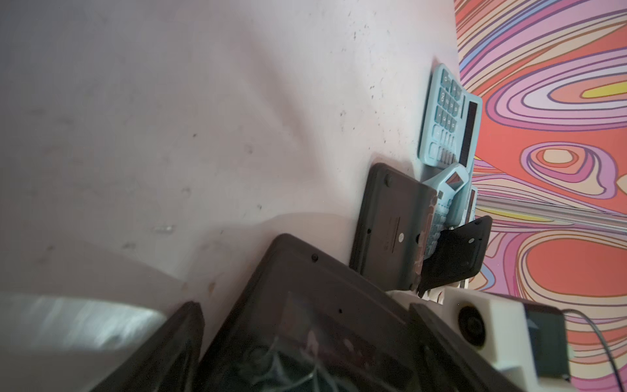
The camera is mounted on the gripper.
Q: Side offset from my fingertips to the calculator near (451, 123)? Round it. Use a full sentence.
A: The horizontal offset in the image from the tool tip to the calculator near (451, 123) is 20 cm right.
Q: Based on the wrist camera, what up or down move of the end effector aligns it with the calculator near (451, 123)? Round it. Use a full sentence.
A: In the gripper frame, the vertical correction needed to align with the calculator near (451, 123) is 3 cm up.
